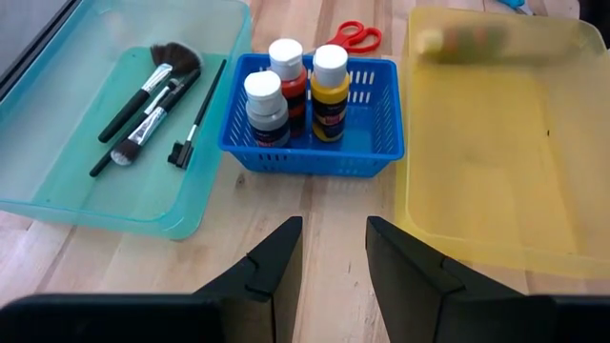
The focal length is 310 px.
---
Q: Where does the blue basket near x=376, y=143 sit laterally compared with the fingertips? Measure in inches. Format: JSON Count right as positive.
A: {"right_in": 2}
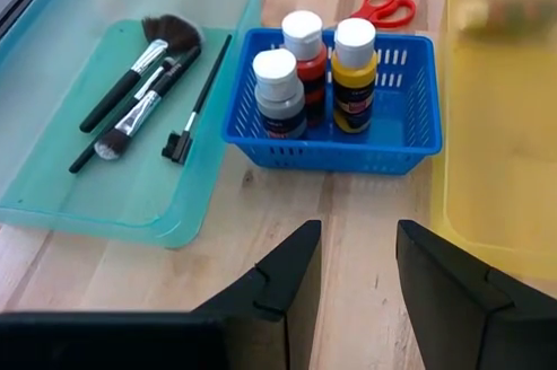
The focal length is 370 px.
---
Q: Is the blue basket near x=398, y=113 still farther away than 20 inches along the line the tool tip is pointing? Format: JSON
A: {"result": false}
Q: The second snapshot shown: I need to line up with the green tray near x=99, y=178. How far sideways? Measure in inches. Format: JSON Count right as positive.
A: {"right_in": -8}
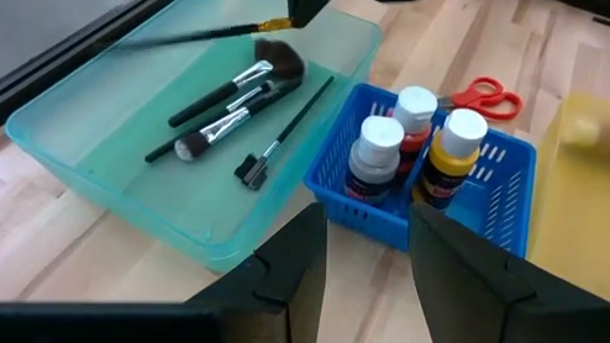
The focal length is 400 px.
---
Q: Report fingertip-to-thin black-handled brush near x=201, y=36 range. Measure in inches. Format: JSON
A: {"result_in": 14}
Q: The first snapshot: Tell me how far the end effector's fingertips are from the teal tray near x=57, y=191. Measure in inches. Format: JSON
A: {"result_in": 12}
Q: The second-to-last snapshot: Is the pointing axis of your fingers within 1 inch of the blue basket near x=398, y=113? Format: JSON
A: {"result": false}
